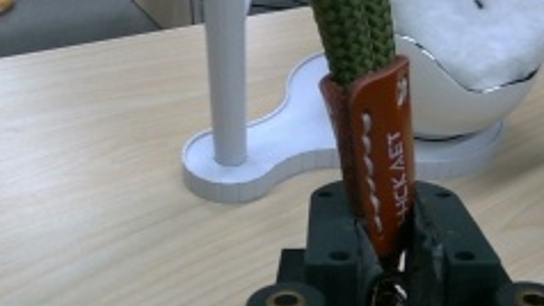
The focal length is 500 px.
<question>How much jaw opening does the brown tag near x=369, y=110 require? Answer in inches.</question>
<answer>0.5 inches</answer>
